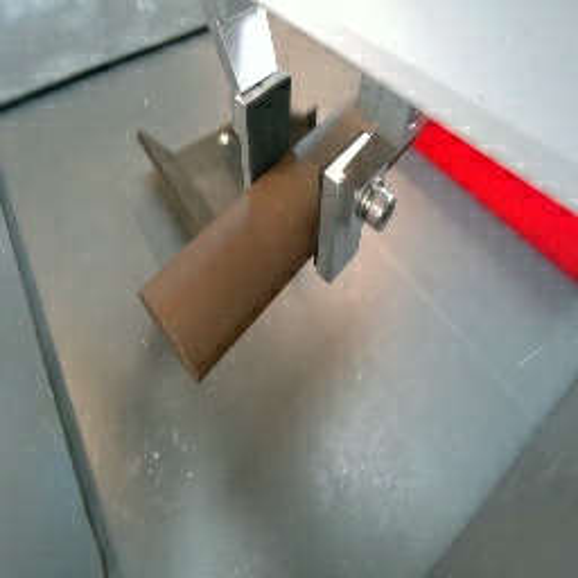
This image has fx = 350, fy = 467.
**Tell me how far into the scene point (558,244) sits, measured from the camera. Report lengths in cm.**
27.9

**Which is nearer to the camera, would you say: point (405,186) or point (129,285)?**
point (129,285)

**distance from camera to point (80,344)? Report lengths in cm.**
25.5

